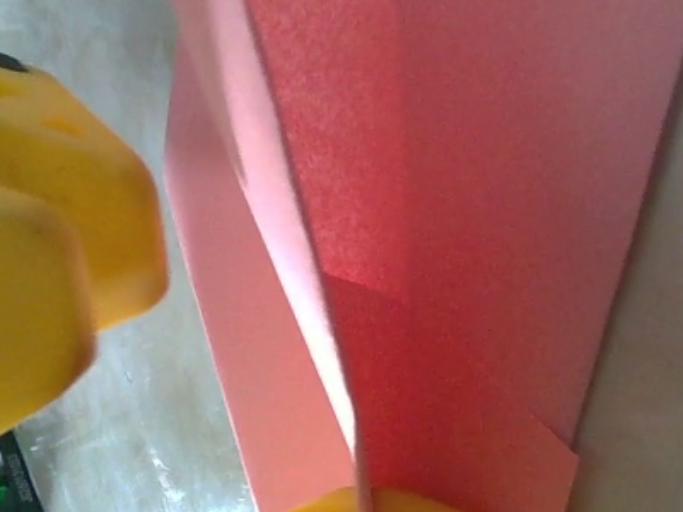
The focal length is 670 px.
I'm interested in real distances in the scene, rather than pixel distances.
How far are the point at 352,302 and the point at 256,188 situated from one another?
0.031 metres

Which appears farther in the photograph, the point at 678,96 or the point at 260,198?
the point at 260,198

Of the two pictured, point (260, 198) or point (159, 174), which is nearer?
point (260, 198)

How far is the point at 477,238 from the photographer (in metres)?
0.077

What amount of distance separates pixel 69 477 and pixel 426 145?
0.939 ft

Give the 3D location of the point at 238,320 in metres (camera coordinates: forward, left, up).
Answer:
(0.127, 0.019, -0.012)

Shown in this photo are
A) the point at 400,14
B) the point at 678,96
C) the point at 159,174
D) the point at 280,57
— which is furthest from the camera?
the point at 159,174

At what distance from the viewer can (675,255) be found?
0.060 metres

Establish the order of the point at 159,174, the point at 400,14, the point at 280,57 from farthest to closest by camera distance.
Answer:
1. the point at 159,174
2. the point at 280,57
3. the point at 400,14

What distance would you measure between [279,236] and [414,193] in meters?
0.033

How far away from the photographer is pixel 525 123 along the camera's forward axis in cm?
7.0

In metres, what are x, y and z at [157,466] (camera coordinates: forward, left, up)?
(0.194, 0.053, -0.061)

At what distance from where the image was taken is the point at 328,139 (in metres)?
0.094

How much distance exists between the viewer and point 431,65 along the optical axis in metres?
0.078

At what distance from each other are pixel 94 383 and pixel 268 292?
0.504 feet

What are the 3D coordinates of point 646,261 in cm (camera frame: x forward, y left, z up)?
(6.2, -2.9, -0.1)

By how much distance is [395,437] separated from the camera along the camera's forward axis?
88mm

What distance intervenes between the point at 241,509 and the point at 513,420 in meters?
0.092

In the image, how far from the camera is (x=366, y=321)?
0.091 metres

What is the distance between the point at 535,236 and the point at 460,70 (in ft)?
0.067

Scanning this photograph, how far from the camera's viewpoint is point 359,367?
92 millimetres

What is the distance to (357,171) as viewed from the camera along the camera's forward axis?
90 mm

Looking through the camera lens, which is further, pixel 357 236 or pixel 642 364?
pixel 357 236
